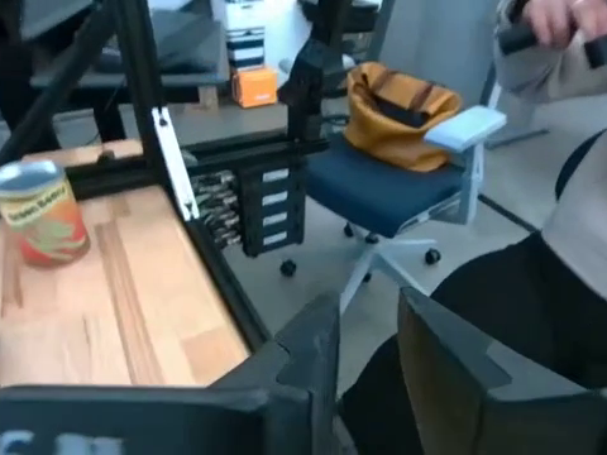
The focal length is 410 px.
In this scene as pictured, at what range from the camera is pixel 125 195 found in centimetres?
59.4

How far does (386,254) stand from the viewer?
5.215 feet

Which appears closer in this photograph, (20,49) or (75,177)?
(75,177)

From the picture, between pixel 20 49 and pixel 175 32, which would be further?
pixel 175 32

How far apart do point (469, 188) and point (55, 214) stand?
105.1 centimetres

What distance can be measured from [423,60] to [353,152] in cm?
43.0

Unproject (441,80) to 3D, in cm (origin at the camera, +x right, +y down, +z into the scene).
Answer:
(48.5, -51.6, 140.6)

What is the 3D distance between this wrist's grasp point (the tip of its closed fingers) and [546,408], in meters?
0.067

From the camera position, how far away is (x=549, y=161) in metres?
2.516

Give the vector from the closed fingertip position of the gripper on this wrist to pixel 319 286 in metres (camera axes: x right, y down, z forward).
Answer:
(0.046, 0.206, 1.463)

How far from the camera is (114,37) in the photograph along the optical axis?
0.496 meters

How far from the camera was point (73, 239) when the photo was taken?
468mm

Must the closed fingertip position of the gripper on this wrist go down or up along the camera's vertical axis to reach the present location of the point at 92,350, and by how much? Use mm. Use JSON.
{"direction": "down", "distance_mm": 91}

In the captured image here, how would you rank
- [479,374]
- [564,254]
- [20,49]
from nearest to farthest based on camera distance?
[479,374] < [564,254] < [20,49]

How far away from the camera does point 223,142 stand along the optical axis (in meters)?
0.694

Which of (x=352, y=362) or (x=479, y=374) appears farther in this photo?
(x=352, y=362)

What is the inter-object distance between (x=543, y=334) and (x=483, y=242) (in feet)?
4.527

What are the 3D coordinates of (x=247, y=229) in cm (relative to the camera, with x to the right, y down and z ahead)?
(-9.7, 0.3, 72.2)

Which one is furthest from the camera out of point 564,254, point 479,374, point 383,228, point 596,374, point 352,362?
point 352,362

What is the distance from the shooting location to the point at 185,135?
2.686 m

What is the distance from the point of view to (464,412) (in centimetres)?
6.3

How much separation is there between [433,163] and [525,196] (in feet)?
3.939

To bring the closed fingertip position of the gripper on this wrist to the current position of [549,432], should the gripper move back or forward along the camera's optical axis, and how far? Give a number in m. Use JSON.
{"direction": "back", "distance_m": 0.066}

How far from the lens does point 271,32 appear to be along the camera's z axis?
10.264ft

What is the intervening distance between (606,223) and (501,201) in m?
1.711

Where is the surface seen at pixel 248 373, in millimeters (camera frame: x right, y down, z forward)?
(-8, 22, 63)

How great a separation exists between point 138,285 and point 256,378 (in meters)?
0.424
